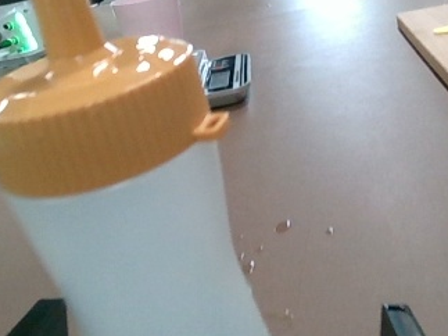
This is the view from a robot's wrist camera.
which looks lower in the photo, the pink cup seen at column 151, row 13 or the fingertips the fingertips
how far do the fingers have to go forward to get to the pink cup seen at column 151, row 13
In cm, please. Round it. approx. 42 cm
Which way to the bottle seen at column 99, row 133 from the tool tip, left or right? left
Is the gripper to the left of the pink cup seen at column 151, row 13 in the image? no
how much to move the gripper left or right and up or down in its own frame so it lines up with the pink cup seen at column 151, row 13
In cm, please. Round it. left: 10 cm, up: 12 cm
